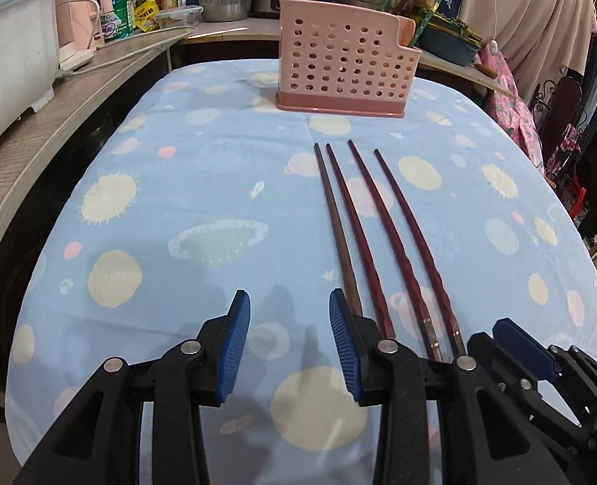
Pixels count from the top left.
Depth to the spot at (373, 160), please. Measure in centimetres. 26.3
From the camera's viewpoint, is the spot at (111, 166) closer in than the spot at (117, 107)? yep
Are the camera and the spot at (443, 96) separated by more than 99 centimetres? nope
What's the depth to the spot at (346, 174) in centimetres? 24.6
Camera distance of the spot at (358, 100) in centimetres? 30.9
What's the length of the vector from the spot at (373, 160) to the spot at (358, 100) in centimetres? 10.9
